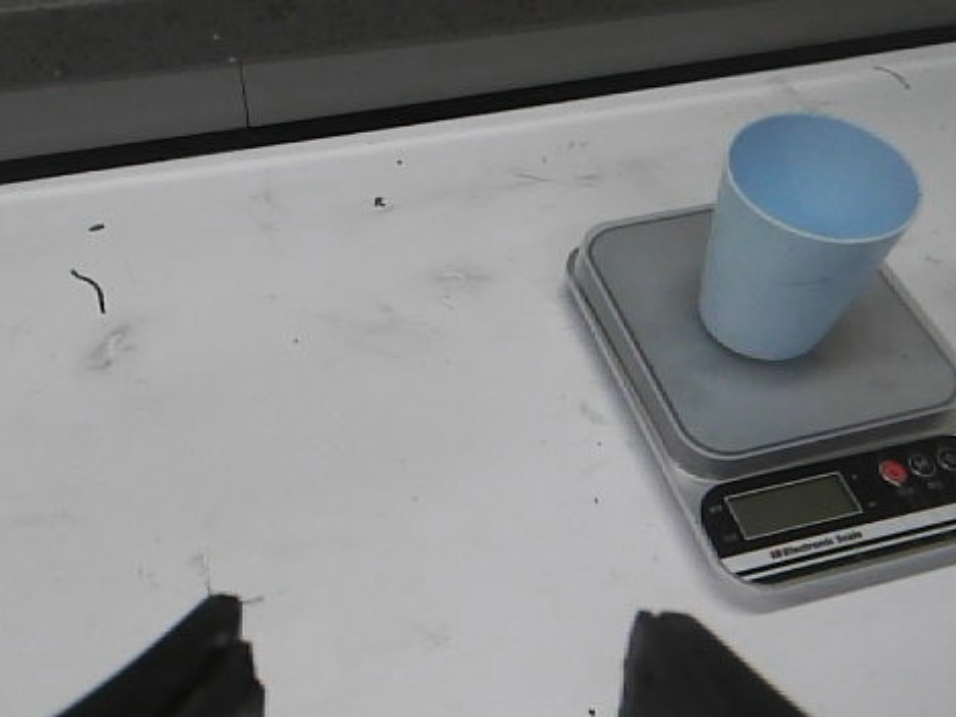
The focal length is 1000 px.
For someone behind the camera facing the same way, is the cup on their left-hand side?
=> No
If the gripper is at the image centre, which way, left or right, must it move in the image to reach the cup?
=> Right
